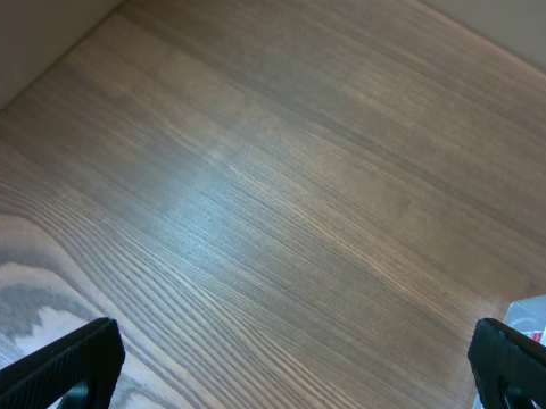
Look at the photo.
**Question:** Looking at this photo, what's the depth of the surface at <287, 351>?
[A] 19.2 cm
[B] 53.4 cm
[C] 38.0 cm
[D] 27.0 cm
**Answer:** C

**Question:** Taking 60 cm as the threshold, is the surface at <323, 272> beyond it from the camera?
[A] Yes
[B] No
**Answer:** B

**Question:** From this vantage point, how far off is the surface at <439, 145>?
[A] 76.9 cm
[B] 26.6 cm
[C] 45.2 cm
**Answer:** C

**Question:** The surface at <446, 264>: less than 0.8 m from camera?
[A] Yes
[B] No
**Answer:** A

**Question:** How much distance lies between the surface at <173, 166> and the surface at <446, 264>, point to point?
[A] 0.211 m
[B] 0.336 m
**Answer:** B

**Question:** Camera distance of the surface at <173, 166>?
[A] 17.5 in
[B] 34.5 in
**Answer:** A

